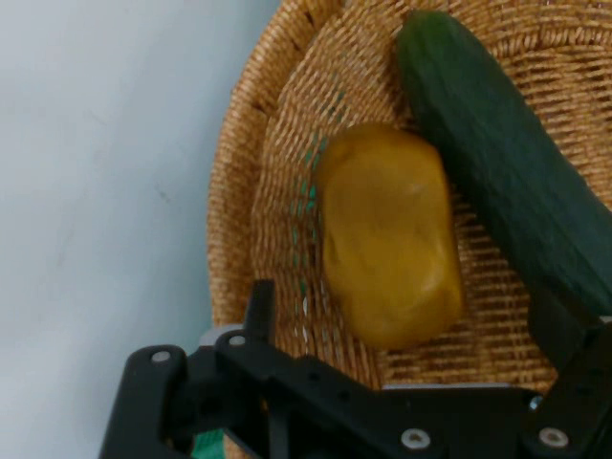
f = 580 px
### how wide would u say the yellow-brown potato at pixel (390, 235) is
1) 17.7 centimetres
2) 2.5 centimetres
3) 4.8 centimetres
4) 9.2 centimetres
3) 4.8 centimetres

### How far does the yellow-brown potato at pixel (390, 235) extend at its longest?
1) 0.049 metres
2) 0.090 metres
2) 0.090 metres

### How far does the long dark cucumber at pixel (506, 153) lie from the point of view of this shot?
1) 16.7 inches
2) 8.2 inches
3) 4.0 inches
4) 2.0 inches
2) 8.2 inches

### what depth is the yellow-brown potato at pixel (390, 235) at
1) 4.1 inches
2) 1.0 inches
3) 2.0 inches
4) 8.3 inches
4) 8.3 inches

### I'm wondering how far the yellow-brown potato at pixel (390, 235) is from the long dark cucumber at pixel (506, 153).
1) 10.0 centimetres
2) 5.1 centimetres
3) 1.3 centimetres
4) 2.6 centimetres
2) 5.1 centimetres

